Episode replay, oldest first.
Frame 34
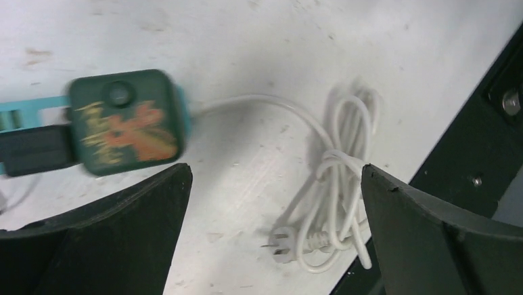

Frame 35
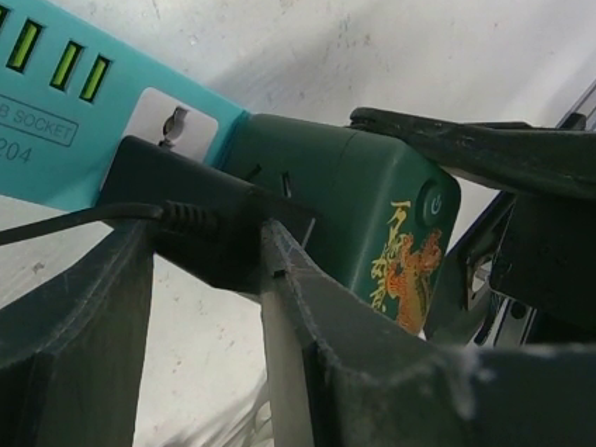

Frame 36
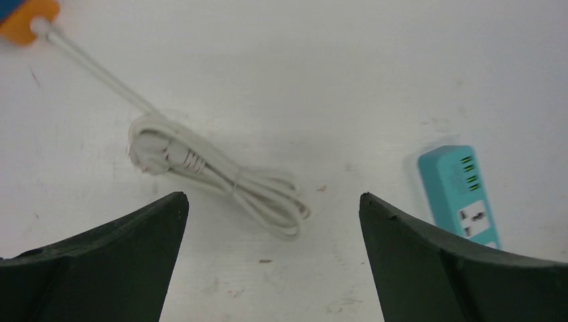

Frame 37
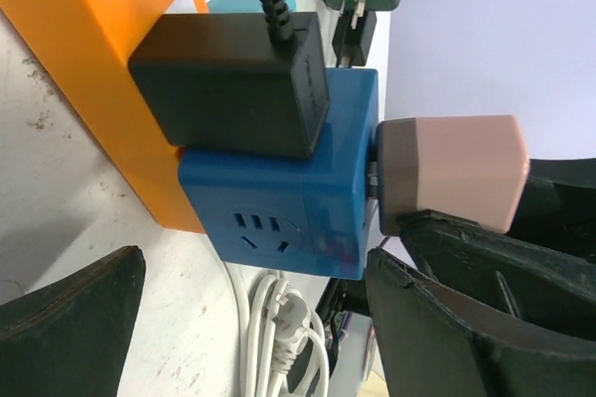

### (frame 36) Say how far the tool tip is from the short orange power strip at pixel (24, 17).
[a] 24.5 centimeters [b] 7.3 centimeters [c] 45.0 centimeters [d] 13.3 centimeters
a

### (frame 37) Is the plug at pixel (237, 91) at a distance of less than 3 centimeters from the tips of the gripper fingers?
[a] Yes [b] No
b

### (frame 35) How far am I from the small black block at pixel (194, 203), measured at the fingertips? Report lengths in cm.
1.0 centimeters.

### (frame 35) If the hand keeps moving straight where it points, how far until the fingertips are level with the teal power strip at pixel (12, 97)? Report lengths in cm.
2.1 centimeters.

